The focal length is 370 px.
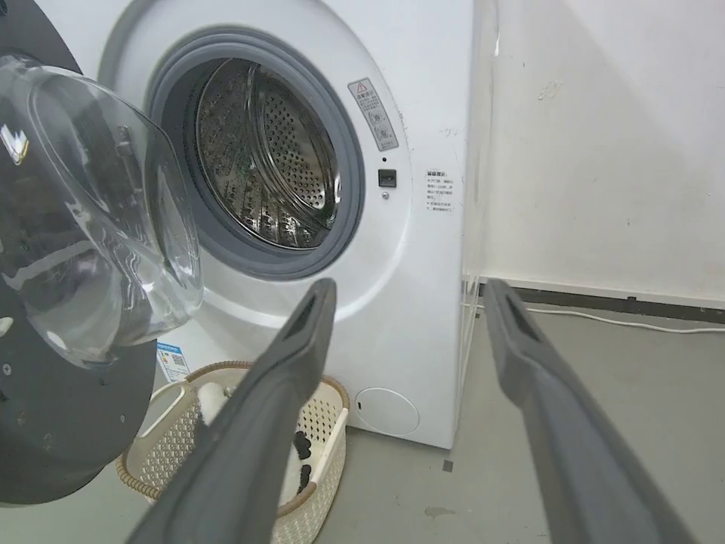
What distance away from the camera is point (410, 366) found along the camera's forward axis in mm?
550

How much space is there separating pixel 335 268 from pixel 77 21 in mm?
460

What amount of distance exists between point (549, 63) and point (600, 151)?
22.2 centimetres

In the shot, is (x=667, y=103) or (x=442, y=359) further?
(x=667, y=103)

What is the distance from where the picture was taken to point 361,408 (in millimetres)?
634

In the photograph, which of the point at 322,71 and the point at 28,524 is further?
the point at 28,524

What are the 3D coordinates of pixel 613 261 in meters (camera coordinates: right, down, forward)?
(0.625, -0.028, 0.861)

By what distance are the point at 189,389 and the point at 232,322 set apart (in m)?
0.13

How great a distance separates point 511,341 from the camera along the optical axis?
0.08 meters

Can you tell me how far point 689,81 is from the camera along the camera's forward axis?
2.146 ft

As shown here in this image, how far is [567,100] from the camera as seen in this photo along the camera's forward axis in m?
0.75

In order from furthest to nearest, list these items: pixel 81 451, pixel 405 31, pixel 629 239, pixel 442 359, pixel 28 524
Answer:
1. pixel 629 239
2. pixel 28 524
3. pixel 442 359
4. pixel 405 31
5. pixel 81 451

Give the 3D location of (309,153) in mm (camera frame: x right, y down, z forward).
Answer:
(-116, -263, 833)

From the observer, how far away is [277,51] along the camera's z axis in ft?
1.39

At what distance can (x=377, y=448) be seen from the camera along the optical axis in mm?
662

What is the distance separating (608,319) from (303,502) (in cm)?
84.8

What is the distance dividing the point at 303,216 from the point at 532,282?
2.048 ft

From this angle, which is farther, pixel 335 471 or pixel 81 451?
pixel 335 471

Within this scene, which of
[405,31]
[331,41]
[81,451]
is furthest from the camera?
[331,41]

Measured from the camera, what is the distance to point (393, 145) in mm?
427

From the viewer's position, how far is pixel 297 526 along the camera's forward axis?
47.0 cm

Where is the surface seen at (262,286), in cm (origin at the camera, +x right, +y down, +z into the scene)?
(-15.7, 2.2, 60.9)

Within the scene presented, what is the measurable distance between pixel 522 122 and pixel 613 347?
1.854 ft
